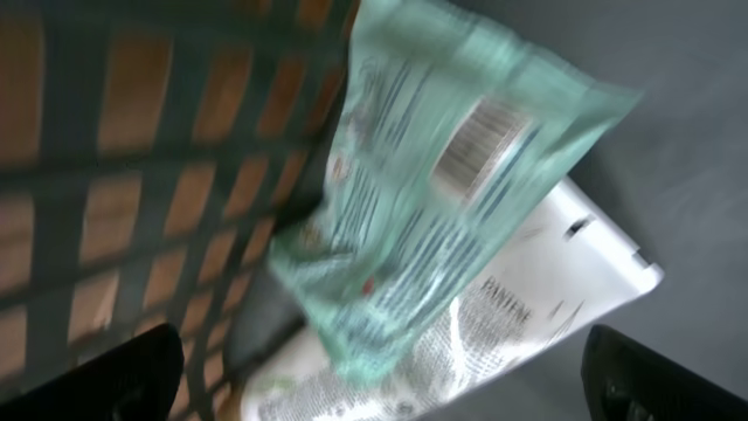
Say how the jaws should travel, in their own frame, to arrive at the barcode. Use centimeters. The move is 3.4 cm right, 4.6 cm up and 3.0 cm forward.
